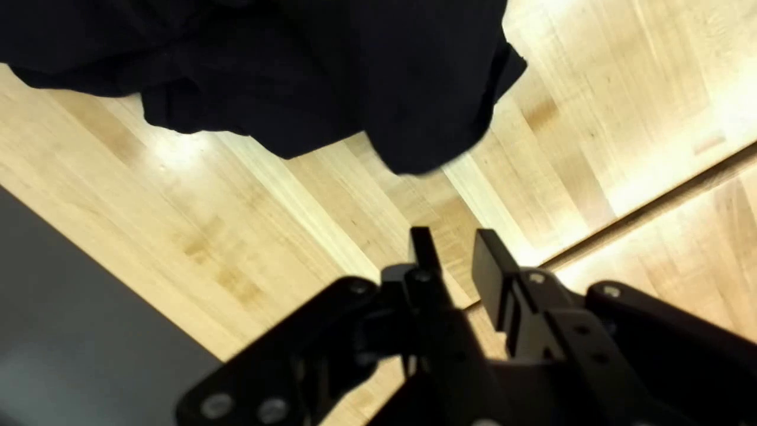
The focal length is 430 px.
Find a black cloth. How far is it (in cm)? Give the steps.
Pixel: (295, 73)
Edges: (32, 86), (509, 86)
Apparent size = 509 - 32 = 477 px
Physical size ≈ 34.0 cm
Depth = focal length * physical size / apparent size = 430 * 34.0 / 477 = 30.6 cm
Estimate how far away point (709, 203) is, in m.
0.40
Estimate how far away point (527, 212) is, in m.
0.40
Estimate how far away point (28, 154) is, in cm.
35.7
